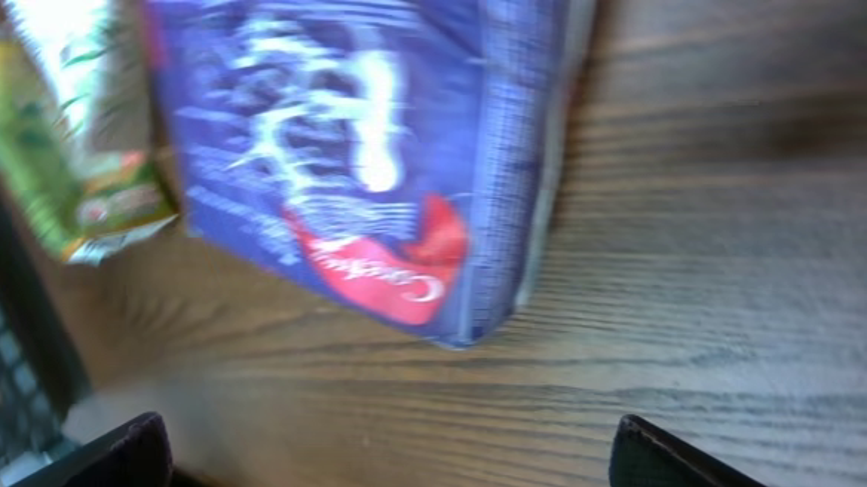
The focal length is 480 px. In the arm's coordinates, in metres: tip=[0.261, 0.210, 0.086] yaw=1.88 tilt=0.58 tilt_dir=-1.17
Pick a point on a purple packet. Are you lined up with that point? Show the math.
Purple packet: pixel (361, 149)
Spot straight below the gripper: (483, 327)
Offset right in the picture ≈ -0.029 m
Offset up in the picture ≈ 0.046 m
Picture right, in the arm's axes = (cos(yaw), sin(yaw)) = (cos(1.88), sin(1.88)) = (-0.304, 0.953)
Picture up, in the arm's axes = (-sin(yaw), cos(yaw)) = (-0.953, -0.304)
Move = offset right × picture right + offset up × picture up = -0.029 × (-0.304, 0.953) + 0.046 × (-0.953, -0.304) = (-0.035, -0.042) m
New position = tip + move = (0.261, 0.210) + (-0.035, -0.042) = (0.226, 0.168) m
Length of the move = √((-0.035)² + (-0.042)²) = 0.055 m
Lined up (within 0.02 m)? 0.055 ≥ 0.02, so no
